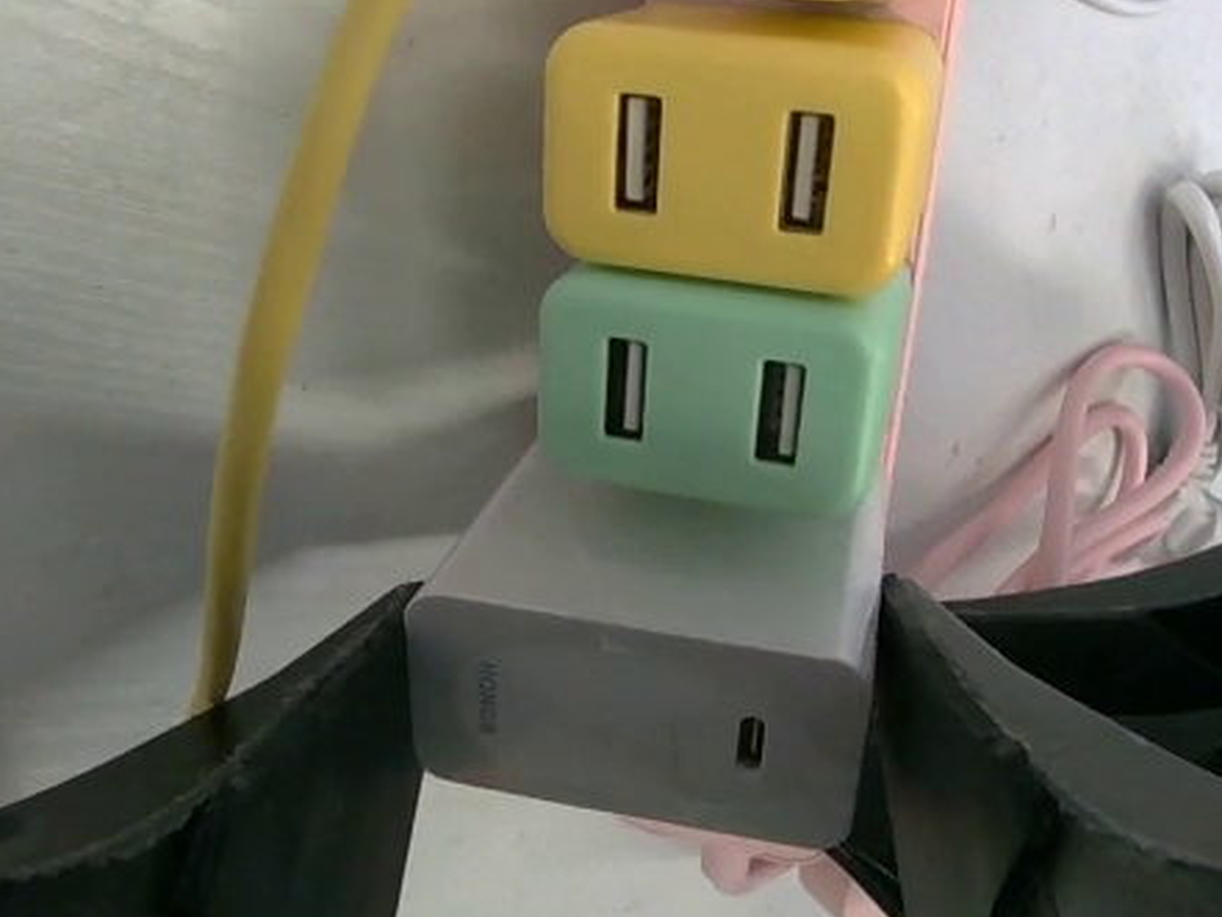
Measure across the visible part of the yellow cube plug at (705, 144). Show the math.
Physical span ≈ 4.1 cm
Endpoints: (548, 130), (929, 164)
Apparent span = √((929 - 548)² + (164 - 130)²) = 383 px
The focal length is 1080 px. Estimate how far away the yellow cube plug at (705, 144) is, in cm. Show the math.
Distance = focal length × physical span / apparent span = 1080 × 4.1 / 383 = 11.6 cm
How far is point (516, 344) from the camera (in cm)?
17.2
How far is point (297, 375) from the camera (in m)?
0.147
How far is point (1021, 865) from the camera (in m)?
0.084
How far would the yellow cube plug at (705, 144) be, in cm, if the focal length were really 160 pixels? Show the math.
Distance = focal length × physical span / apparent span = 160 × 4.1 / 383 = 1.7 cm
